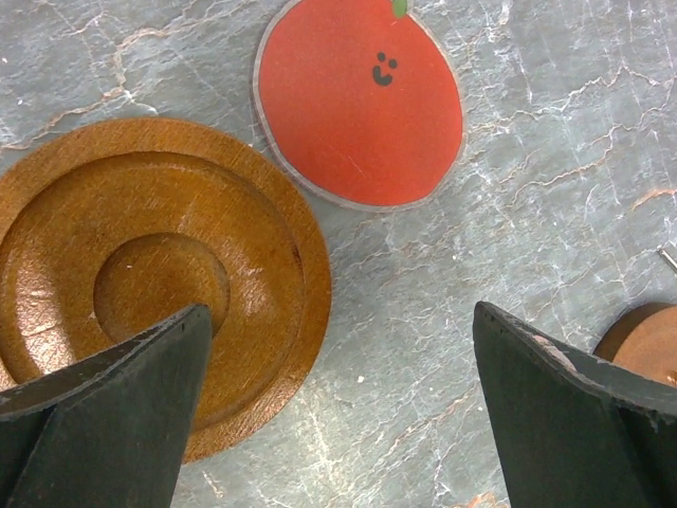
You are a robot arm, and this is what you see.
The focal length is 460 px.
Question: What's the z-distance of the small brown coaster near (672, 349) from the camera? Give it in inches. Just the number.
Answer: 9.3

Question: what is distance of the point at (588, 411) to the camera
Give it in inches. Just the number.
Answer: 3.1

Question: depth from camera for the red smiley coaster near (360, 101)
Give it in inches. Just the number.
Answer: 6.8

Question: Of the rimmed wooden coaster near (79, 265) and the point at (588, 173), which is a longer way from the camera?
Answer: point at (588, 173)

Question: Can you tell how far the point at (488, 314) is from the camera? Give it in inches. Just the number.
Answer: 5.2

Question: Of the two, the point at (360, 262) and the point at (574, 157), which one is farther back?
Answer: point at (574, 157)

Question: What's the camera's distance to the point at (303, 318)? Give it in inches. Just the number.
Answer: 6.4

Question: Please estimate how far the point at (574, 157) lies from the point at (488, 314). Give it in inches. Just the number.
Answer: 4.9

